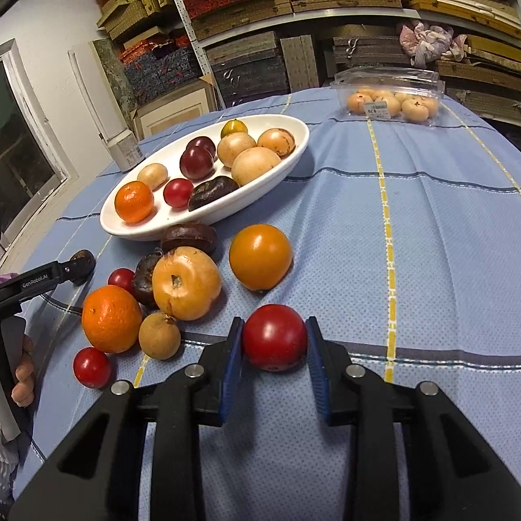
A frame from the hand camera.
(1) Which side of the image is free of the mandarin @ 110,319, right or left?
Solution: right
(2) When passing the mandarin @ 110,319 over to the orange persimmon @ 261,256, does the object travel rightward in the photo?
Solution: yes
